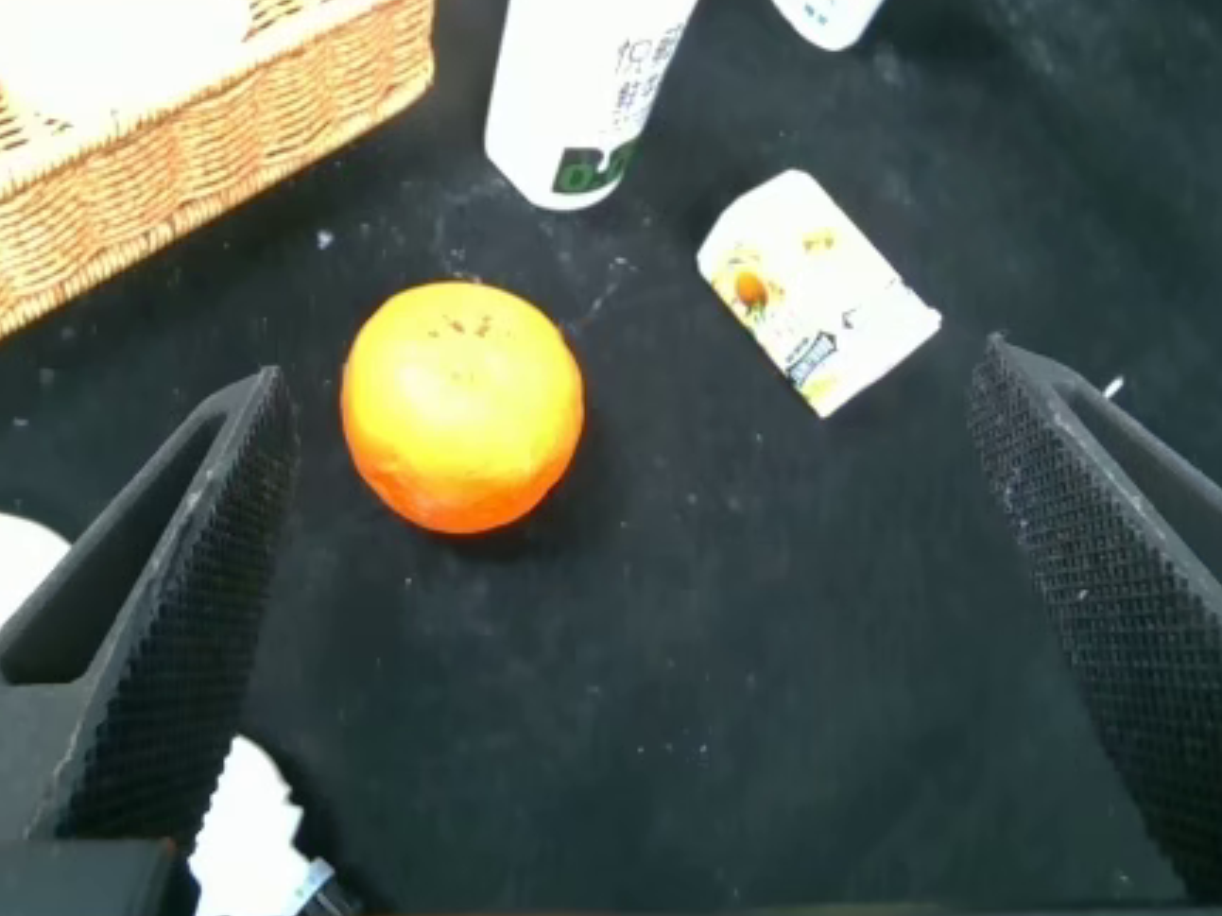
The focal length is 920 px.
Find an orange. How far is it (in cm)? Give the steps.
Pixel: (457, 375)
Edges: (462, 285), (462, 531)
Apparent size = 531 - 285 = 246 px
Physical size ≈ 7.1 cm
Distance from the camera = focal length * physical size / apparent size = 920 * 7.1 / 246 = 26.6 cm
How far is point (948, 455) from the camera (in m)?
0.351
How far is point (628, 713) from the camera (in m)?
0.289
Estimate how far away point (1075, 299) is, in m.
0.394
